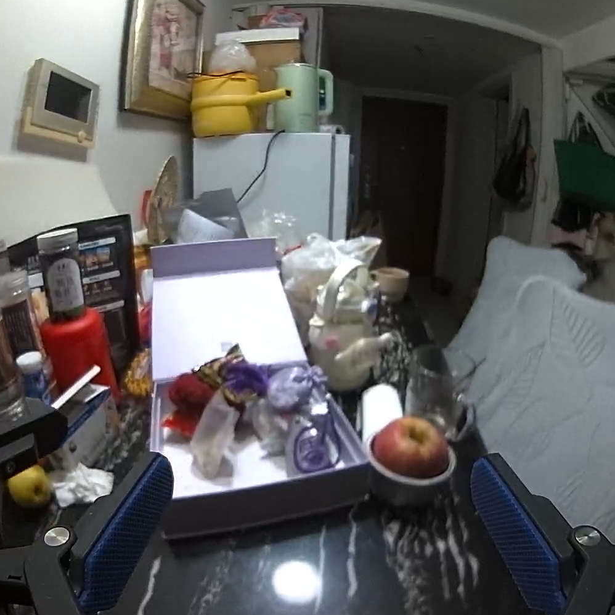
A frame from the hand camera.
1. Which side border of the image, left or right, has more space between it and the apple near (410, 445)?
Left
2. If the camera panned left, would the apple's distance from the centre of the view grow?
Yes
